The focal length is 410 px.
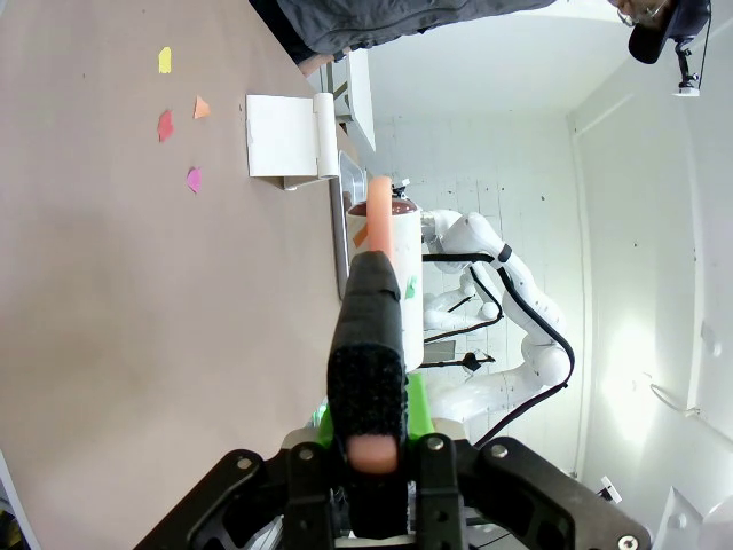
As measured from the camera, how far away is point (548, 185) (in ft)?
12.54

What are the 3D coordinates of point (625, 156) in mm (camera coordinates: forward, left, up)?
(2637, -1921, 1072)

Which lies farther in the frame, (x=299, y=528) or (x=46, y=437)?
(x=46, y=437)

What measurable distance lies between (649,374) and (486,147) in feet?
8.78

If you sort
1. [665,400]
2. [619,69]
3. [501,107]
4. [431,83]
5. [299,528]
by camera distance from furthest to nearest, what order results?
1. [501,107]
2. [431,83]
3. [619,69]
4. [665,400]
5. [299,528]

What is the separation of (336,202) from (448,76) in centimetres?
297.1

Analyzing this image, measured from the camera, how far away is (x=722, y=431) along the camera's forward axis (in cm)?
159.7

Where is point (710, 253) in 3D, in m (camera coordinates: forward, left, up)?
(1.747, -1.858, 0.237)

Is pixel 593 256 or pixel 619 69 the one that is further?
pixel 593 256

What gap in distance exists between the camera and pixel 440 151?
4.05m

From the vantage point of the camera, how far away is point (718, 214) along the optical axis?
5.374 feet

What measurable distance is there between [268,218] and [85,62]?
13.17 inches

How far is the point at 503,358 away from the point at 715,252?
7.022 feet

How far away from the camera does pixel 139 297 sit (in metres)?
0.26

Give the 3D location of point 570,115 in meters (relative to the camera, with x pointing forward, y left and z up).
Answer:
(3.621, -2.004, 1.852)

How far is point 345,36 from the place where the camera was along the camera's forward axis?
700 mm

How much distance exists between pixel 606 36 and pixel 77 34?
316.8 cm

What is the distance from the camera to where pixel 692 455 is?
6.096ft

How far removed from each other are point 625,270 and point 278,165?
317.6cm

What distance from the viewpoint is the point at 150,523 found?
0.23 meters

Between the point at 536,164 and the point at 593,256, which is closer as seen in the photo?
the point at 593,256

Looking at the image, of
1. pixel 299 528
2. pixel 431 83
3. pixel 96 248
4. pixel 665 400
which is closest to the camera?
pixel 299 528

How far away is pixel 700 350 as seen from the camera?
187.2cm
